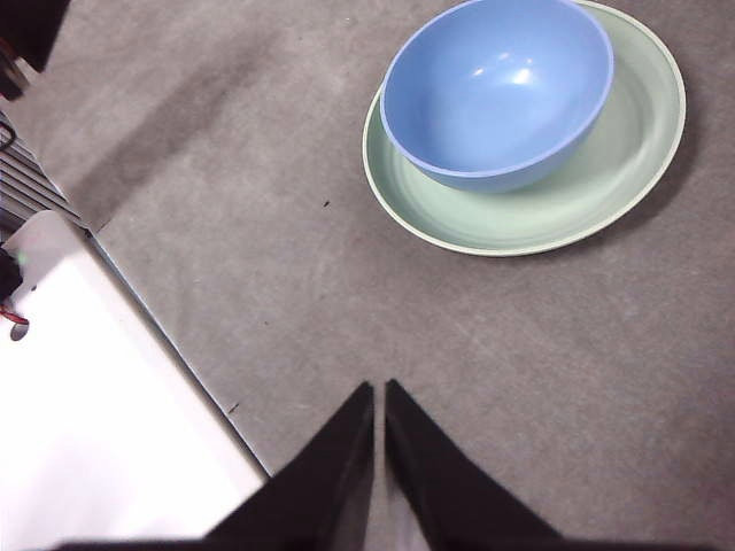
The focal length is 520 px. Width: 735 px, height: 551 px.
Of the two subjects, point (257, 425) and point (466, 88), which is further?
point (466, 88)

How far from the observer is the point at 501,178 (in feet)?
0.944

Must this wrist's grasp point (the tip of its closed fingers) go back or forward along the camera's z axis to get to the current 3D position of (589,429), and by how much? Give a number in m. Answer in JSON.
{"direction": "forward", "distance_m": 0.149}

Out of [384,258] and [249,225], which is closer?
[384,258]

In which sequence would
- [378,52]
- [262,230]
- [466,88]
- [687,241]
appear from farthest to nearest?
[378,52]
[262,230]
[466,88]
[687,241]

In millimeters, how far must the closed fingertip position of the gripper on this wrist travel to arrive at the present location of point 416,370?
195

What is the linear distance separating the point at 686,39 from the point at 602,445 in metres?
0.275

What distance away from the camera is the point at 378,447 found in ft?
0.993

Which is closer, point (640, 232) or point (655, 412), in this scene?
point (655, 412)

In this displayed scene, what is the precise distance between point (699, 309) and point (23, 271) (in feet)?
1.695

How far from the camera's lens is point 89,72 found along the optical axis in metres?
0.552

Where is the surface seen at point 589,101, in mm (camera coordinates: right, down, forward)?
(124, -101, 304)

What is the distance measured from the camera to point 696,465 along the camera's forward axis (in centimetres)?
25.1

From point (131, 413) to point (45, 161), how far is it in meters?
0.302

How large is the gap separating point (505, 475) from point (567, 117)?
0.729 ft

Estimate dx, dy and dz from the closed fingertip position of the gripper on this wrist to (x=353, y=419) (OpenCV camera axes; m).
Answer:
(-0.006, -0.001, -0.023)

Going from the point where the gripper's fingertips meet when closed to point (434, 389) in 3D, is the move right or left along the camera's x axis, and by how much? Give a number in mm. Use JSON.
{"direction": "right", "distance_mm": 33}

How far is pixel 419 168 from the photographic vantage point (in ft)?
1.016

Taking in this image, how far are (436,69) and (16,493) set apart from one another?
1.390 feet

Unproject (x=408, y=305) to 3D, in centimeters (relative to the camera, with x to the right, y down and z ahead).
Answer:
(2.0, 2.1, 33.4)

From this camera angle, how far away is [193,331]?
379mm

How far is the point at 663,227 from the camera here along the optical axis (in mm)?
301

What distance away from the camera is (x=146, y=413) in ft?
1.185

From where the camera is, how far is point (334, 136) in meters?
0.411

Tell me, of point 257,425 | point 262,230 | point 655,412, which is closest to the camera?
point 655,412

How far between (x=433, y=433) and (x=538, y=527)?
0.094ft

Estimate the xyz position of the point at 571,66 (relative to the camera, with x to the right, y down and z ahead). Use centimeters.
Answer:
(12.2, -13.1, 32.8)
